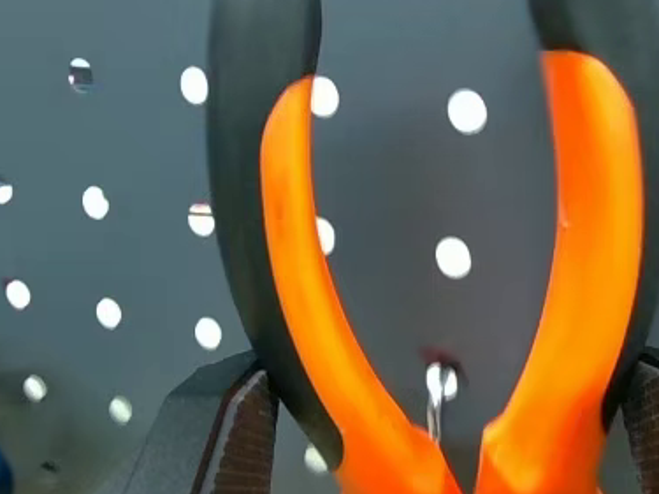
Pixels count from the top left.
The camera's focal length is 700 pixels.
> I want to know how far the point at [466, 116] is from the camera.
11.4 cm
> Let me know the depth of the orange-and-black pliers at [570, 287].
8.3 cm
> Which is farther from the spot the photo was taken from, the point at [118, 361] or the point at [579, 72]?
the point at [118, 361]
> From the camera, how far is the point at [28, 243]?
15.4 cm
